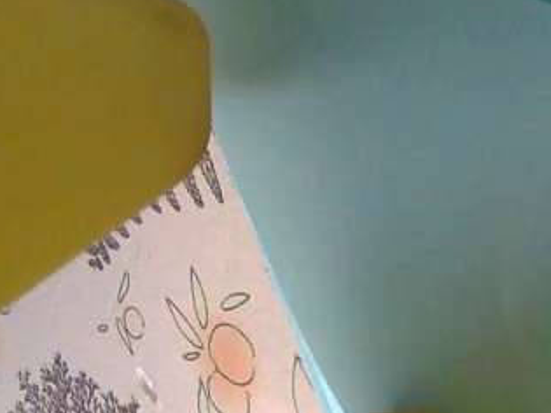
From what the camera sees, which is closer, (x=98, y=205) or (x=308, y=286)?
(x=98, y=205)

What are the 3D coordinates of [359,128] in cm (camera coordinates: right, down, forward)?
(1.1, -1.0, 8.6)

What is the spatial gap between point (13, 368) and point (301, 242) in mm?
94

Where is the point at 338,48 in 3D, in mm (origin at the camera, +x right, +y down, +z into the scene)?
(8, -20, 86)

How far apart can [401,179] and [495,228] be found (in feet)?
0.044

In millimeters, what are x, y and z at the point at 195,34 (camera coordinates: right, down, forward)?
(-7, -15, 61)

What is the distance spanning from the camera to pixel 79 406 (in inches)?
5.82

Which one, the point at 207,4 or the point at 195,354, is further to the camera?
the point at 195,354

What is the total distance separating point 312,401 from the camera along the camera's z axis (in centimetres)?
10.4

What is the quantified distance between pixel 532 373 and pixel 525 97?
0.107 ft

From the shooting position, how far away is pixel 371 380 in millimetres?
95

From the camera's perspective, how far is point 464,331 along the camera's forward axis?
83 mm

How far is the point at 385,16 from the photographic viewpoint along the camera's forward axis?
8.1 cm

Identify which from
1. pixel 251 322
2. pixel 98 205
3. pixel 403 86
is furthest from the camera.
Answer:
pixel 251 322

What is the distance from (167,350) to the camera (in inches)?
4.93

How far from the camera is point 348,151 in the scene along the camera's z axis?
8.8 centimetres

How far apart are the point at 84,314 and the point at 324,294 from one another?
0.062 metres

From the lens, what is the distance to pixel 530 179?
0.240ft

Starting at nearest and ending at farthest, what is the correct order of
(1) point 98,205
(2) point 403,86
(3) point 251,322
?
(1) point 98,205, (2) point 403,86, (3) point 251,322

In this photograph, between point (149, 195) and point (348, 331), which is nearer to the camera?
point (149, 195)

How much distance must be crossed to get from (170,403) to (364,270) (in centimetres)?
5.4

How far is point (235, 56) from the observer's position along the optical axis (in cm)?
9.7
